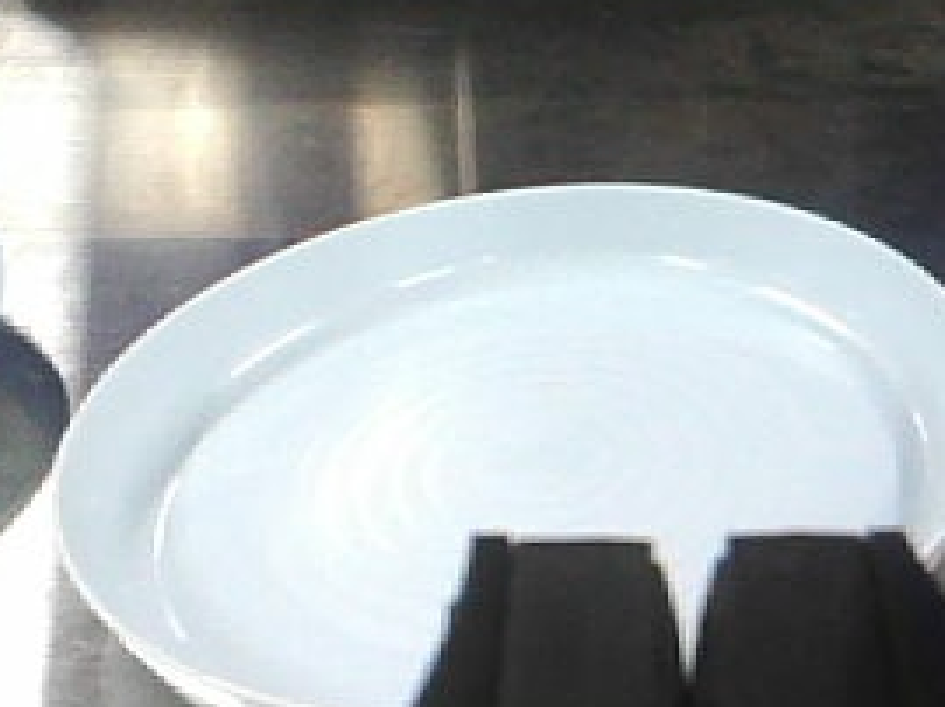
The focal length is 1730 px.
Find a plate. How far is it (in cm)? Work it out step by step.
Position in the image: (673, 369)
Endpoints: (85, 594), (936, 282)
Size in pixels = sqrt((936 - 85)^2 + (594 - 282)^2) = 906 px
Actual size ≈ 18.0 cm
Distance = focal length * actual size / size in pixels = 1730 * 18.0 / 906 = 34.4 cm
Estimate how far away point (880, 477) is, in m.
0.336
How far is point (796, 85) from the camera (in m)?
0.522
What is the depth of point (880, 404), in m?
0.360
